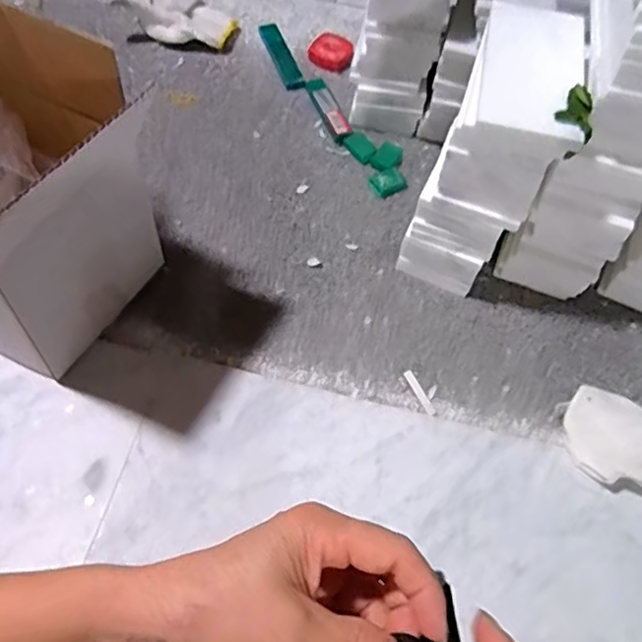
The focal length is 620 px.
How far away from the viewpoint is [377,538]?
10.55 inches

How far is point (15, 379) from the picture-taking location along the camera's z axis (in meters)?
0.524

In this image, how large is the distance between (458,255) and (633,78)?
20.5 cm

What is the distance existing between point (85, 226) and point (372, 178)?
13.05 inches

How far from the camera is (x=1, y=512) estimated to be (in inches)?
18.40

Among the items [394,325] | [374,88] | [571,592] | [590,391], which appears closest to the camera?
[571,592]

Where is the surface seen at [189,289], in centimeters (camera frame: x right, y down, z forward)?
(-12.5, -3.0, 58.7)

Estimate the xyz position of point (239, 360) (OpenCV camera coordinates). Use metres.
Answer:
(-0.073, 0.036, 0.552)

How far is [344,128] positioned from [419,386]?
0.330 m

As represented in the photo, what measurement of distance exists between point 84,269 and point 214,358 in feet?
0.449

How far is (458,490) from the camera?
499 millimetres

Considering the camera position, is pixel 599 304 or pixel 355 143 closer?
pixel 599 304

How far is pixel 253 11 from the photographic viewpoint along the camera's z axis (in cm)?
84.3

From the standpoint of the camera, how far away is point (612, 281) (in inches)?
23.86

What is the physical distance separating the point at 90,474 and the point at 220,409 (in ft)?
0.370

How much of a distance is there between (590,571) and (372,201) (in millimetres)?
408

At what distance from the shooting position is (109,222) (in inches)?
18.66

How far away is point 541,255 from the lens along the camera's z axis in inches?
23.00

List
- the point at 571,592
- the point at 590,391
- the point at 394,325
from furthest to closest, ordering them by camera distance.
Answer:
1. the point at 394,325
2. the point at 590,391
3. the point at 571,592

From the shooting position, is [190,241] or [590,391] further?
[190,241]

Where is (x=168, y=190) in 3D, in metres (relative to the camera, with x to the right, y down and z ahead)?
(-0.163, -0.140, 0.659)

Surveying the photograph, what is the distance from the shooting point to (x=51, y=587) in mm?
264

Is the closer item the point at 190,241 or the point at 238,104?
the point at 190,241
